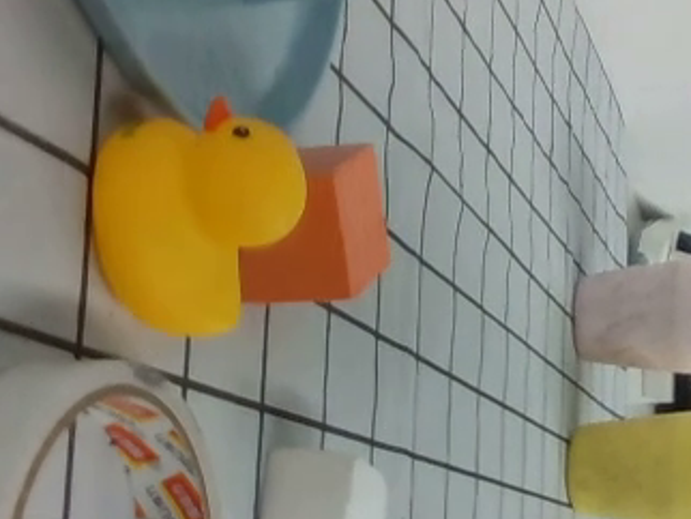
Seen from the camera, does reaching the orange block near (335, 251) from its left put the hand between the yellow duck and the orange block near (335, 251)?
Yes
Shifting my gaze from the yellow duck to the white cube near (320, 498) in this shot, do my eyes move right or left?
Right
